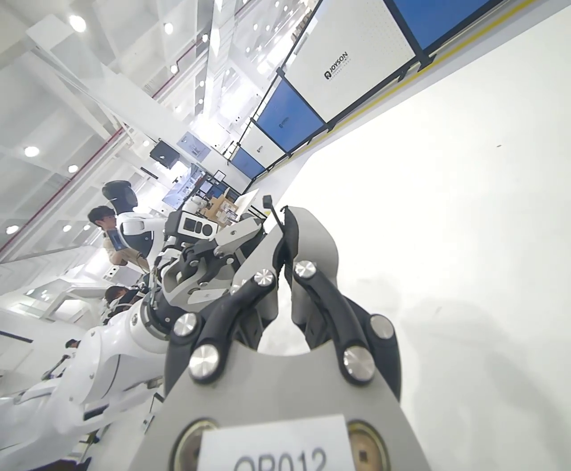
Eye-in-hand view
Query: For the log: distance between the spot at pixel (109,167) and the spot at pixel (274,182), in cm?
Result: 427.8 cm.
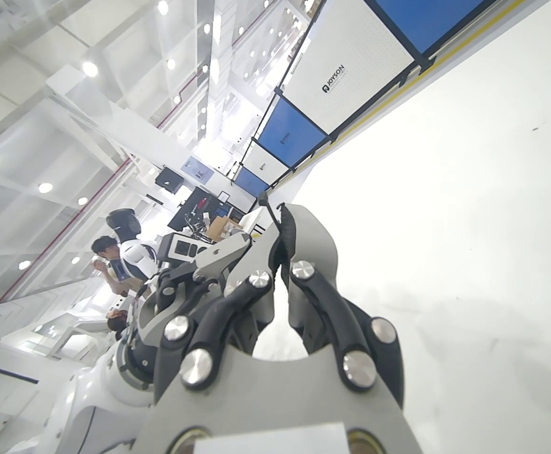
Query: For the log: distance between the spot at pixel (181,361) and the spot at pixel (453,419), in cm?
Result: 15.3 cm.
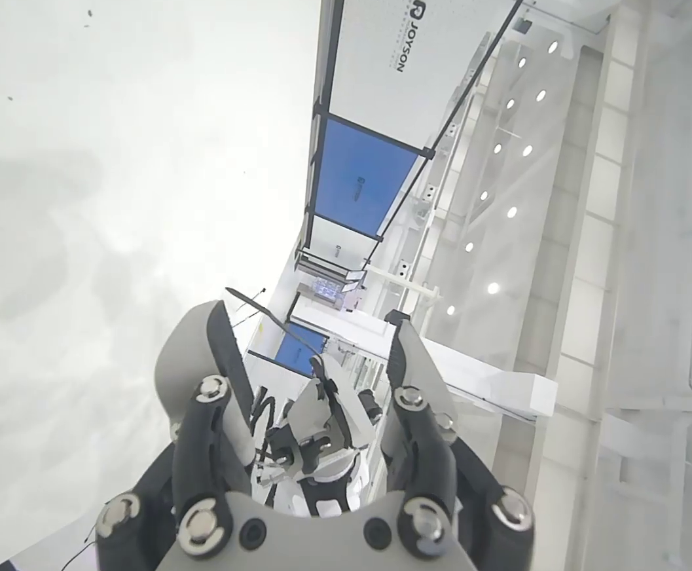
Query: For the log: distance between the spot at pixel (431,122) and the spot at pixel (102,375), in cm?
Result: 259.5 cm.
